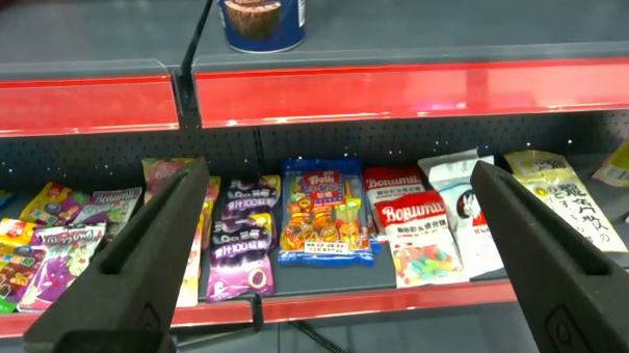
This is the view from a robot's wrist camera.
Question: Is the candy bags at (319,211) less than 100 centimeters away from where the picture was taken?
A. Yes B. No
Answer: A.

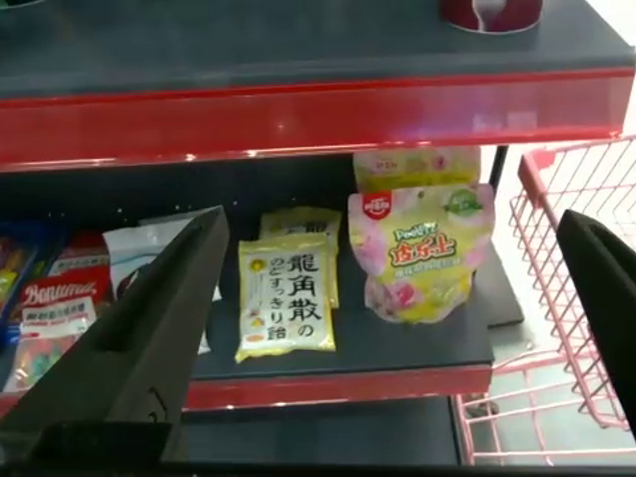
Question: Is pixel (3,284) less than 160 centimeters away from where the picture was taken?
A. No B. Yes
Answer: B.

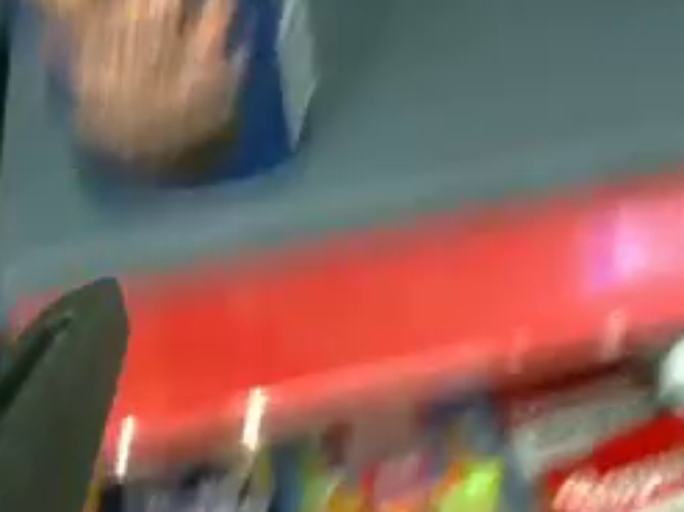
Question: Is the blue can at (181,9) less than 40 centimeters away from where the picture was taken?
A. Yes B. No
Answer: A.

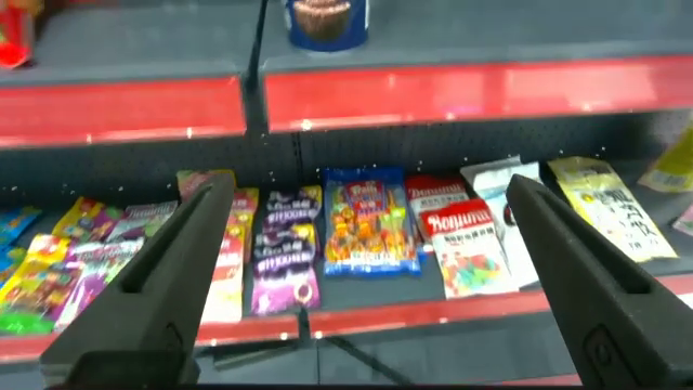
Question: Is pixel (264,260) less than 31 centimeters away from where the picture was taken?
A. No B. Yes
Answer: A.

